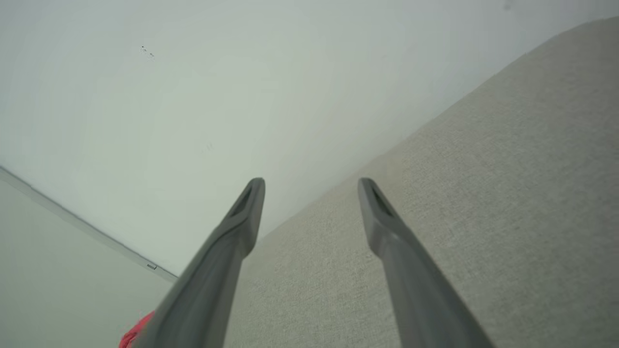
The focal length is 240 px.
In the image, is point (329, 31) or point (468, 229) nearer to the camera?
point (468, 229)

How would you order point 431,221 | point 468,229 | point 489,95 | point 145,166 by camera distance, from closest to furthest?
point 468,229
point 431,221
point 489,95
point 145,166

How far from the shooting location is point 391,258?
0.239 feet

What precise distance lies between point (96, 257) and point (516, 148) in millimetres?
1223

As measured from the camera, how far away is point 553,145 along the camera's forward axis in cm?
20.7

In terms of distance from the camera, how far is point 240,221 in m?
0.083

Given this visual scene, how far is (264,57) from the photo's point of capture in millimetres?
545

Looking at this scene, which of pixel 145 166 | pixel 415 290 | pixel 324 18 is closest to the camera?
pixel 415 290

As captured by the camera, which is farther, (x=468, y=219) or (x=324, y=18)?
(x=324, y=18)

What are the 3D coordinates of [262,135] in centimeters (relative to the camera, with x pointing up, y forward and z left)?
(9.9, 63.9, 12.3)

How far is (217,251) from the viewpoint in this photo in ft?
0.236

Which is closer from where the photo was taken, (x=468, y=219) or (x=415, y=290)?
(x=415, y=290)

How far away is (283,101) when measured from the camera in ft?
1.932

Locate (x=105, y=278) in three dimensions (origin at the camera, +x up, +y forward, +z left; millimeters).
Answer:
(-390, 826, 741)

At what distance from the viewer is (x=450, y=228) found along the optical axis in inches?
8.82

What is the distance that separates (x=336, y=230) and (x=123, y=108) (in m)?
0.685

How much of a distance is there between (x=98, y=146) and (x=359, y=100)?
0.796m

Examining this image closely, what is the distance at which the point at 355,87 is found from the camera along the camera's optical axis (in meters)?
0.556

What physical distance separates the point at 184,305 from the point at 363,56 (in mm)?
570

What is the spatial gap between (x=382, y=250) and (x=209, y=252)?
2.20 inches

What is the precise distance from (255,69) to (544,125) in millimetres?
533

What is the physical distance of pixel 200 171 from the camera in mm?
718

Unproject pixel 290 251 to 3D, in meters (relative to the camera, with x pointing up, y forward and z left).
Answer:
(-0.139, 0.407, 0.030)
